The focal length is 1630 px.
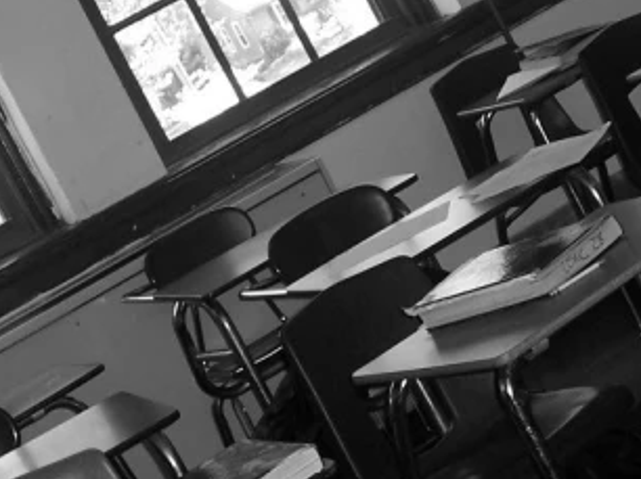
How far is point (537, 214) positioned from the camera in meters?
6.51

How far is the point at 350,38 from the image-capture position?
643 centimetres

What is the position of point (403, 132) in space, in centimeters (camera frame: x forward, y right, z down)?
(625, 32, -41)

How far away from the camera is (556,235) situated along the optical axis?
301 cm

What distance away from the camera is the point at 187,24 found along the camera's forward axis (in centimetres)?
614

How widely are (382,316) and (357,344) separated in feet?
0.31

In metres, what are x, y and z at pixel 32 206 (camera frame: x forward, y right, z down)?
(5.81, -1.03, -0.12)

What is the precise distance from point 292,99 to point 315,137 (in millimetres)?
219

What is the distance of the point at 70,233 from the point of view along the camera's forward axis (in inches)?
223

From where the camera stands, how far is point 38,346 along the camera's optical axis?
5.56m

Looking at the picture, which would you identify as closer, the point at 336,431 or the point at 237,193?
the point at 336,431

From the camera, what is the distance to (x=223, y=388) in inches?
197

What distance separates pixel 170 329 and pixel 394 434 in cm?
268

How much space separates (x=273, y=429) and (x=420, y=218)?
0.73m

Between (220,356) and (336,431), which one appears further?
(220,356)

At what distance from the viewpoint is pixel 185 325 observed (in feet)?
17.3

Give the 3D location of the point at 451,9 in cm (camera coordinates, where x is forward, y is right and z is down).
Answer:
(645, 52, -92)

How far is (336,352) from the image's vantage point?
334 centimetres

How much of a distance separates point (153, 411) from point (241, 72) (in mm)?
2544

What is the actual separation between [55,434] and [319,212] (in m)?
0.96
